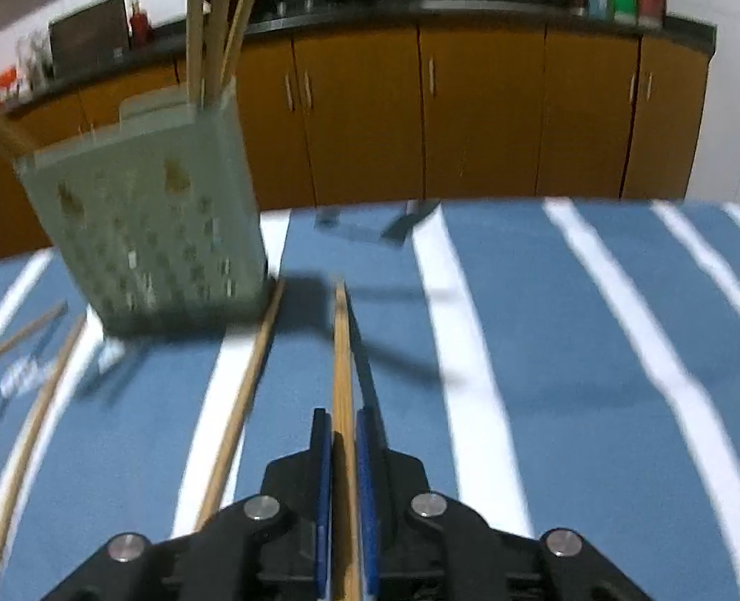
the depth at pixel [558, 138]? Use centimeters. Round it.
approximately 136 cm
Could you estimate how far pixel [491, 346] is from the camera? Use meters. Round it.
approximately 0.25 m
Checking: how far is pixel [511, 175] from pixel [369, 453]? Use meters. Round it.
approximately 1.53 m
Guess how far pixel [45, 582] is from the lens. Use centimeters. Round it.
approximately 14 cm
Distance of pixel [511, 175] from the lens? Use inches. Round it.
approximately 57 in
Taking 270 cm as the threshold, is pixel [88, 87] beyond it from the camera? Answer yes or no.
no
